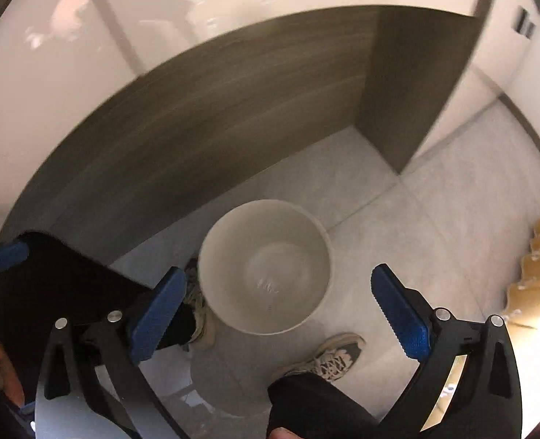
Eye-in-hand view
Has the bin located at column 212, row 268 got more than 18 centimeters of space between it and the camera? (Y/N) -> Y
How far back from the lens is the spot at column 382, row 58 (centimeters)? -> 43.7 centimeters
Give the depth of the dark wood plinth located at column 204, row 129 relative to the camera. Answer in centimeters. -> 46.1 centimeters
